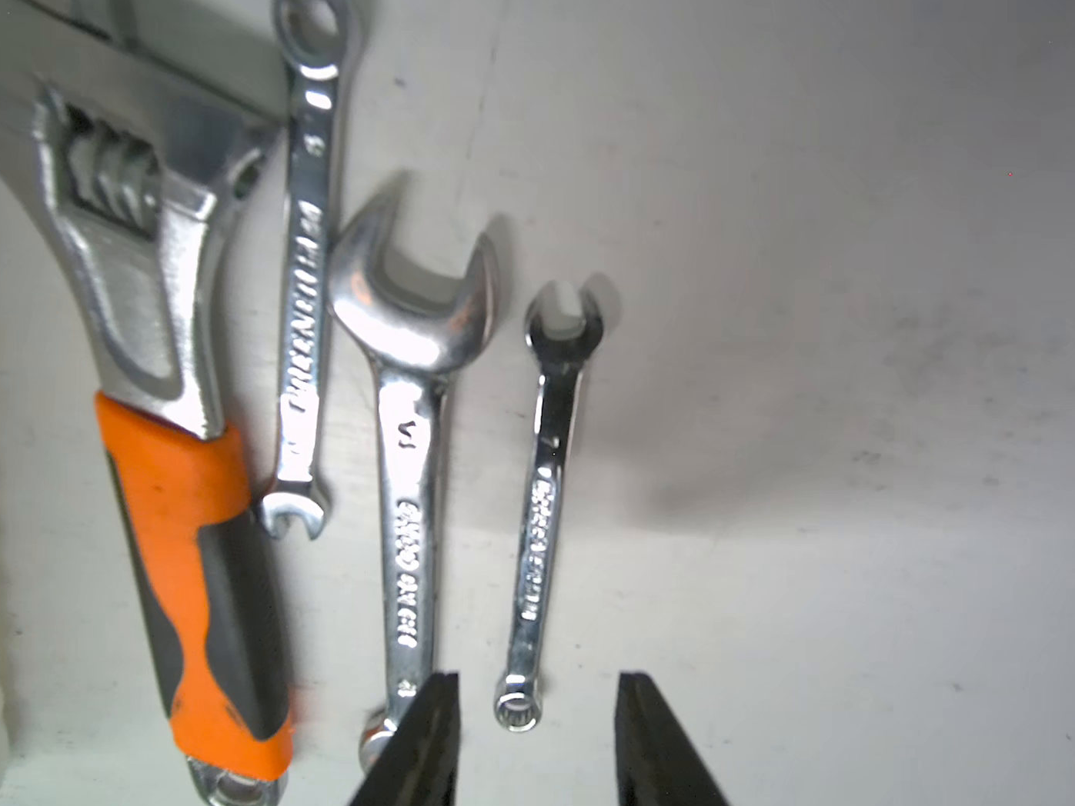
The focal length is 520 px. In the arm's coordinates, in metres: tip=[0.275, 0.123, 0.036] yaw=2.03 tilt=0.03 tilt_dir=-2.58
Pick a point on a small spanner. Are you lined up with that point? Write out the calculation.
Small spanner: at (545, 500)
Where the gripper would land: (525, 583)
Offset right in the image ≈ 0.004 m
Offset up in the image ≈ 0.022 m
Image right, in the arm's axes = (cos(yaw), sin(yaw)) = (cos(2.03), sin(2.03)) = (-0.443, 0.896)
Image up, in the arm's axes = (-sin(yaw), cos(yaw)) = (-0.896, -0.443)
Move = offset right × image right + offset up × image up = 0.004 × (-0.443, 0.896) + 0.022 × (-0.896, -0.443) = (-0.021, -0.006) m
New position = tip + move = (0.275, 0.123) + (-0.021, -0.006) = (0.254, 0.117) m
Distance to move = √((-0.021)² + (-0.006)²) = 0.022 m
Lined up (within 0.02 m)? 0.022 ≥ 0.02, so no
